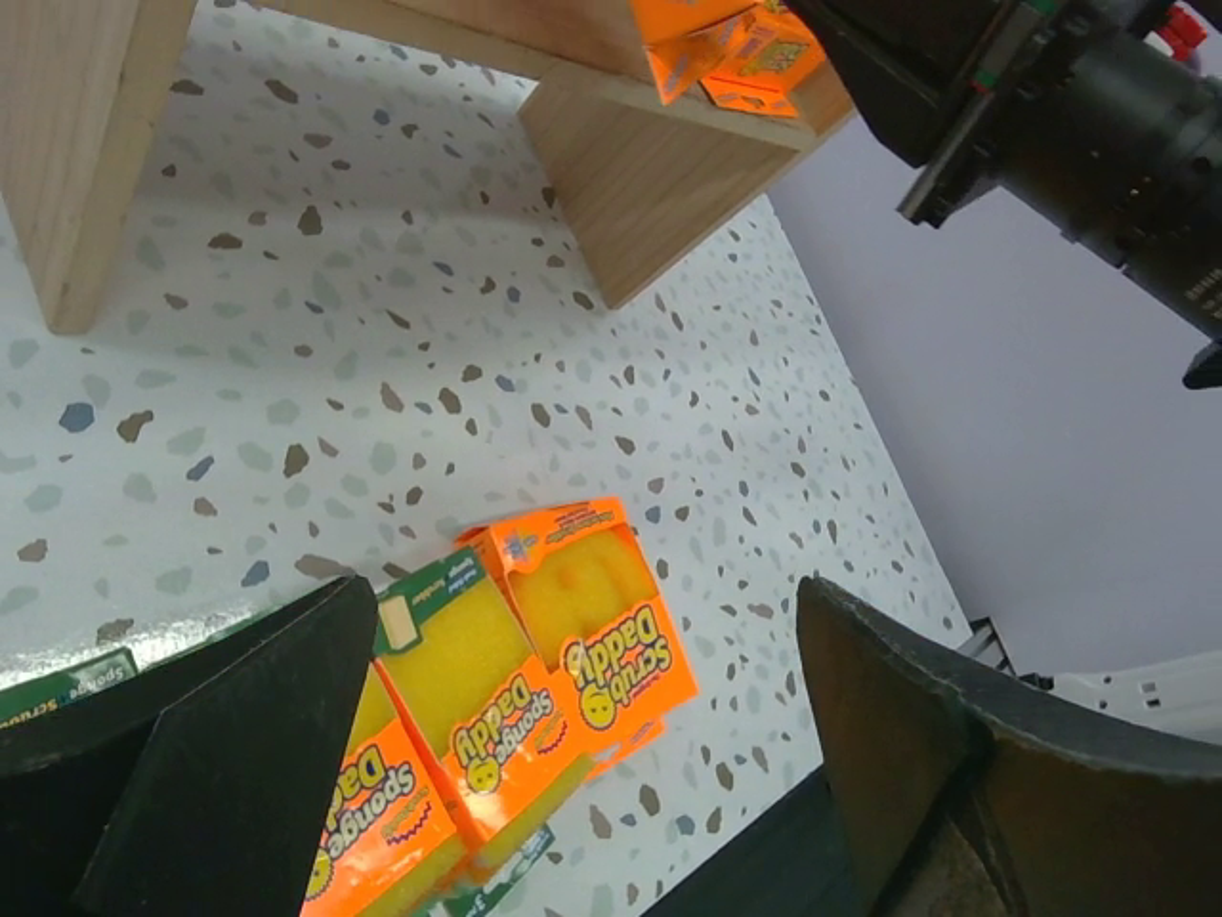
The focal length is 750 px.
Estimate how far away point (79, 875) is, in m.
0.07
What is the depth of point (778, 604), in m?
0.61
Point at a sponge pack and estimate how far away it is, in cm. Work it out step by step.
Position in the image: (478, 698)
Edges: (420, 569), (538, 826)
Span in pixels = √((538 − 420)² + (826 − 569)²) = 283 px
Real span ≈ 12.5 cm
Depth = focal length × real span / span in pixels = 750 × 12.5 / 283 = 33.1 cm
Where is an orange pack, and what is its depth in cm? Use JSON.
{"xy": [569, 568], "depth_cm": 43.3}
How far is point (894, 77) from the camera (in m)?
0.24
